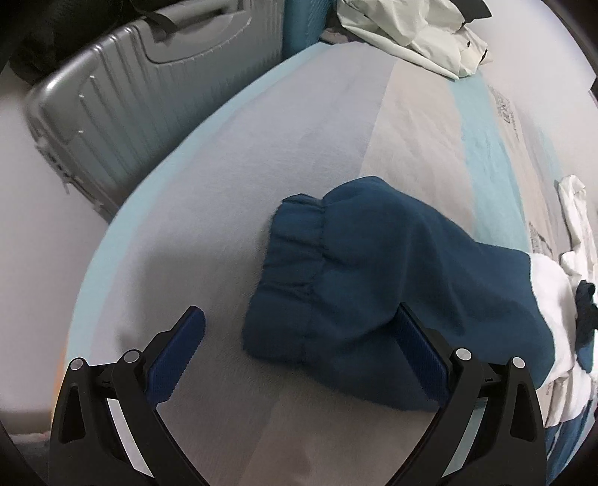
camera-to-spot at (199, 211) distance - 16.2 cm
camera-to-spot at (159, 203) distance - 16.2 cm
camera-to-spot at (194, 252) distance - 14.9 cm
